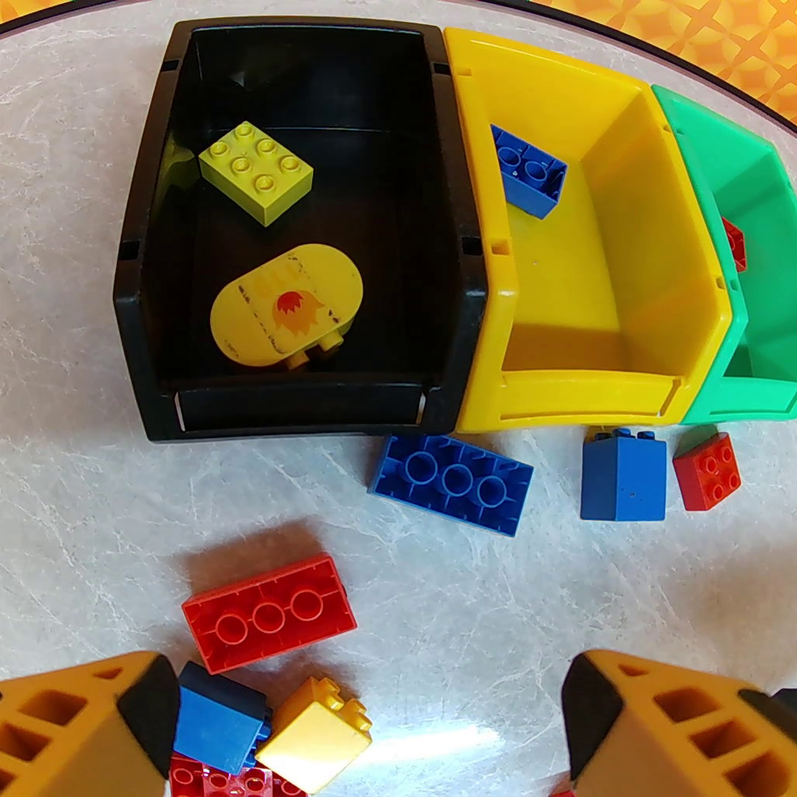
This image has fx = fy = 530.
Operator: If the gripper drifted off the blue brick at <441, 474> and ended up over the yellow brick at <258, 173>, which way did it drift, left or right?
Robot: left
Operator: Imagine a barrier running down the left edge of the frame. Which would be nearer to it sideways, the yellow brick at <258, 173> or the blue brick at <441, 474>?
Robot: the yellow brick
